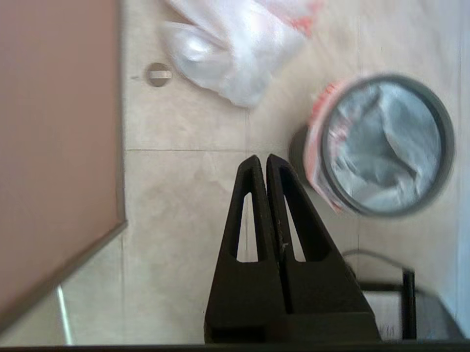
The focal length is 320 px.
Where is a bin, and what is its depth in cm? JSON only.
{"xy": [447, 142], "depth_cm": 56.1}
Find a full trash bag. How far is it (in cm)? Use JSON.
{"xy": [235, 54], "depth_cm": 64.5}
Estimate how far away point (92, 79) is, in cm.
53.8
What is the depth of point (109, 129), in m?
0.651
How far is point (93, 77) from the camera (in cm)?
54.4
